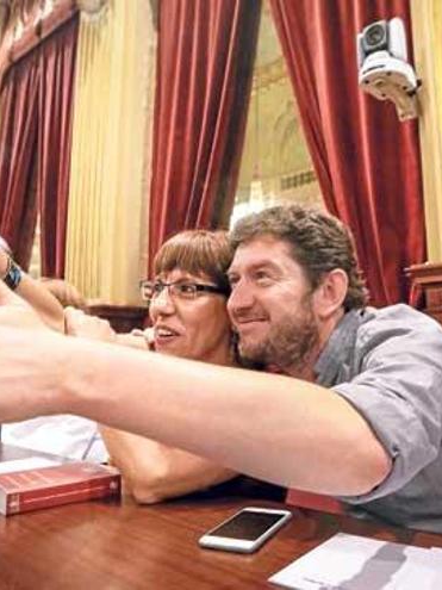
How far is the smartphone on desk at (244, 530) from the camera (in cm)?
68.5
